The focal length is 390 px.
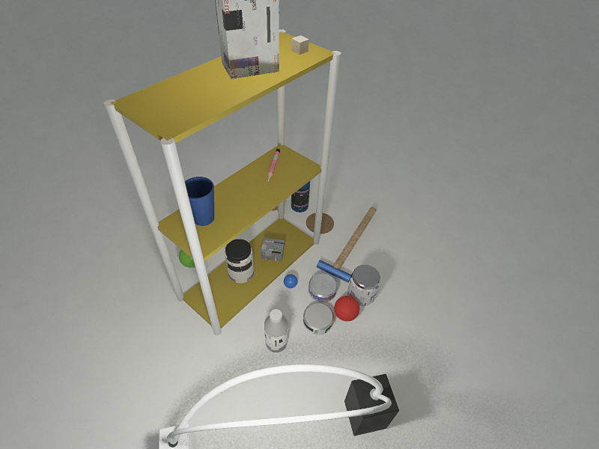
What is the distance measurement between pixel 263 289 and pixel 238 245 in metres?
0.16

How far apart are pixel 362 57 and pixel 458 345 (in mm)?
1751

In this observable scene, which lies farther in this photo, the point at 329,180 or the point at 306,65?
the point at 329,180

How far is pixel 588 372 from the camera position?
1.02 meters

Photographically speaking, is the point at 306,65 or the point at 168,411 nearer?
the point at 306,65

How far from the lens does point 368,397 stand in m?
0.82

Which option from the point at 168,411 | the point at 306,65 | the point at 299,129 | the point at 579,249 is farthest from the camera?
the point at 299,129

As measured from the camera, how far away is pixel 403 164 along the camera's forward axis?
62.56 inches

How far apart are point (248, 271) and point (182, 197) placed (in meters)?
0.49

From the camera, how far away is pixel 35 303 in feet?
3.62

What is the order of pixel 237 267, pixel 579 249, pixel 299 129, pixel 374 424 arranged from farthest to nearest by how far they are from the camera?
pixel 299 129 → pixel 579 249 → pixel 237 267 → pixel 374 424

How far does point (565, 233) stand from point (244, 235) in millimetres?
1128

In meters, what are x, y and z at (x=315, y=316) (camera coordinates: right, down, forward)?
(0.045, 0.256, 1.067)

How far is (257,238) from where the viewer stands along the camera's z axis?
128.0 centimetres

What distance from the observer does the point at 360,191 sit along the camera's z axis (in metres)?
1.47

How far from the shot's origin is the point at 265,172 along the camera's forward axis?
3.375 ft

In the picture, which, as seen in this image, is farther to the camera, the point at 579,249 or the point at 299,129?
the point at 299,129

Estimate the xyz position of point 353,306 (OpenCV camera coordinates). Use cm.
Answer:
(14.7, 22.6, 106.1)

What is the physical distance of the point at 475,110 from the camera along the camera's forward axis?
6.208 ft

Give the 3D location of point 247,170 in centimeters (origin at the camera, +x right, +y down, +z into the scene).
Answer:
(-13.9, -14.3, 103.0)

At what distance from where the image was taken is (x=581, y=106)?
6.409ft

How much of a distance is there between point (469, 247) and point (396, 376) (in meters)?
0.54

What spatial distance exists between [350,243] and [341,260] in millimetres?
74
